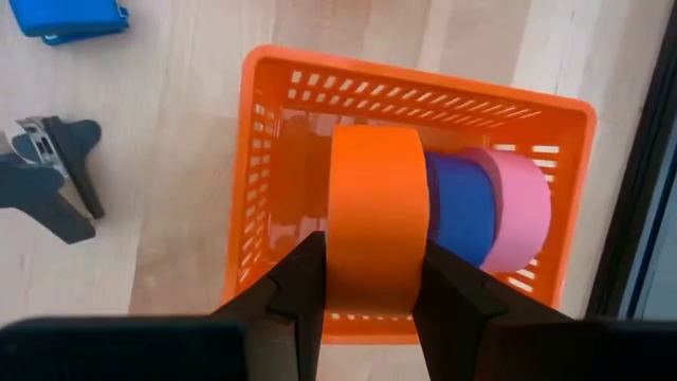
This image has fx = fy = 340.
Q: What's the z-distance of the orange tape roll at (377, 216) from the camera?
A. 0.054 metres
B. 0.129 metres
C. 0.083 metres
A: C
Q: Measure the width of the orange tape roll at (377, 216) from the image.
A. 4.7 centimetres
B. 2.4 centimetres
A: B
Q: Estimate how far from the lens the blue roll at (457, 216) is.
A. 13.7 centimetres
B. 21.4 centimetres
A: A
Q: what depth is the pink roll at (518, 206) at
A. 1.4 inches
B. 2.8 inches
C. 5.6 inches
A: C
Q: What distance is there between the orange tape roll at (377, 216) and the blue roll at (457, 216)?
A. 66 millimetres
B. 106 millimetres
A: A
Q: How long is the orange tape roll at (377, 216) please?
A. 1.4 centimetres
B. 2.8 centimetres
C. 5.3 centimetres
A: C
